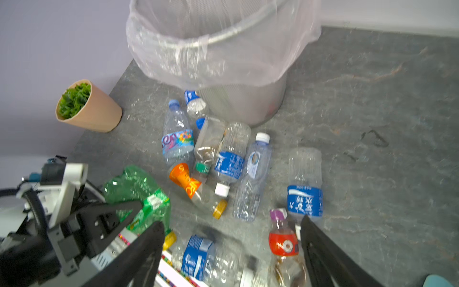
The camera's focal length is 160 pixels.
the orange-label bottle @ (x=179, y=175) depth: 36.3 centimeters
the orange-label bottle @ (x=179, y=175) side relative to gripper (left/right): left
